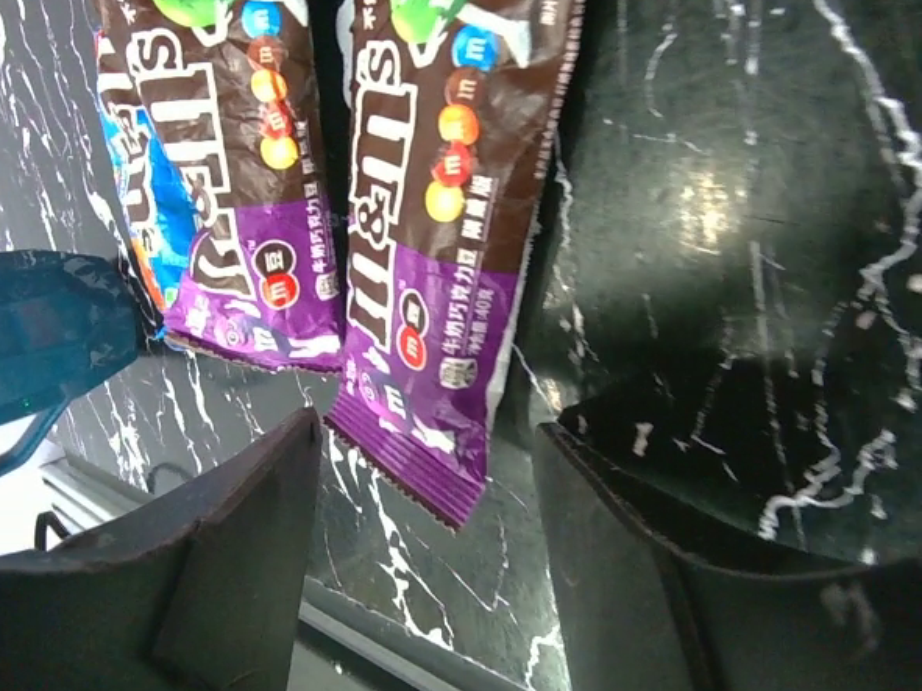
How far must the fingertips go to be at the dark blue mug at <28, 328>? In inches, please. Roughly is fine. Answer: 9 in
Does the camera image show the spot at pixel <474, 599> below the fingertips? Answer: yes
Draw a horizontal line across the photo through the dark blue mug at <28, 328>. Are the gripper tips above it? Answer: no
